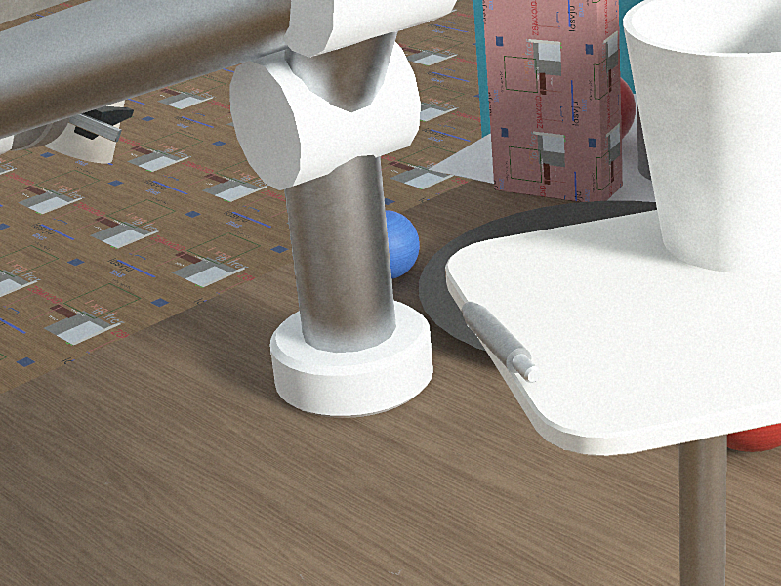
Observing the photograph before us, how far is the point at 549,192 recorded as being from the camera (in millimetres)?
1192

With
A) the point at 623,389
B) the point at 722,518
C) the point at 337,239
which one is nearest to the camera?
the point at 623,389

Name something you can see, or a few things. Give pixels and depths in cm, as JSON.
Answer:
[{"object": "plug", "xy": [500, 341], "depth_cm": 49.4}]

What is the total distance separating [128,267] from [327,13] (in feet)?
7.567

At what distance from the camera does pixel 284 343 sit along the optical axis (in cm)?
94.6

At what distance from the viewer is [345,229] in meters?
0.894

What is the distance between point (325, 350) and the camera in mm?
933

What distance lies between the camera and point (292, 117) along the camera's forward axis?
2.762 feet

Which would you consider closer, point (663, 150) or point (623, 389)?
point (623, 389)

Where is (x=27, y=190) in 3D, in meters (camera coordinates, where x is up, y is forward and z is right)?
(0.223, 3.437, -0.792)

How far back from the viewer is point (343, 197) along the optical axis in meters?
0.886

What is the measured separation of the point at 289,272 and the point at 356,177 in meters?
0.243

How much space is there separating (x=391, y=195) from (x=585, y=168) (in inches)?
81.77

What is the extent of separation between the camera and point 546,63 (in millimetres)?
1146

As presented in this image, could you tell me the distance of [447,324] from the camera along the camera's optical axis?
0.993 metres

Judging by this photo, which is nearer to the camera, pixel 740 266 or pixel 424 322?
pixel 740 266

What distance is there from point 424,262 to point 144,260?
2006mm

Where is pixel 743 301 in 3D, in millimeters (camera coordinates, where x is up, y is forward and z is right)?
(-3, 521, 117)
